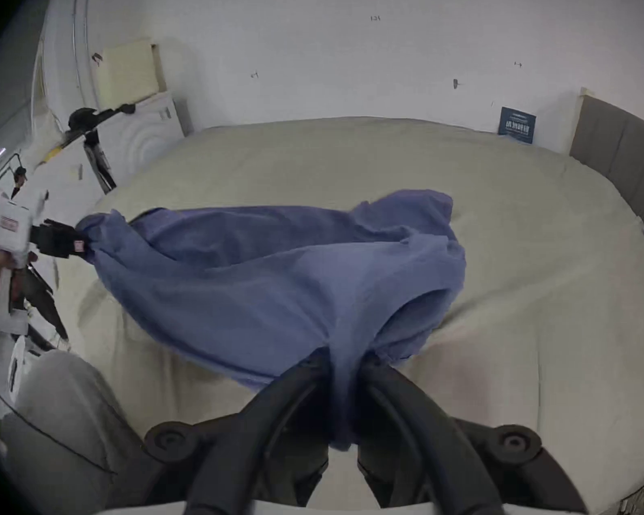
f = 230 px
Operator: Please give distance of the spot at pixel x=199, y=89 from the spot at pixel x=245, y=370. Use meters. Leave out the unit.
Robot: 1.629
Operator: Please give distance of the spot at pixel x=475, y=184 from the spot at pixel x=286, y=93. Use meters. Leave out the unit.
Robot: 1.025
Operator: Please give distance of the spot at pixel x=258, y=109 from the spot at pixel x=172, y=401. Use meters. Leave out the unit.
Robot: 1.324
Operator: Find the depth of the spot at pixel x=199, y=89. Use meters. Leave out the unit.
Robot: 1.080
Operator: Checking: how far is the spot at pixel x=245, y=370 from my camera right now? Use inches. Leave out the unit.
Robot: 7.2
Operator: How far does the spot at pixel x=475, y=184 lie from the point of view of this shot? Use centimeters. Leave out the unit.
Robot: 37.1
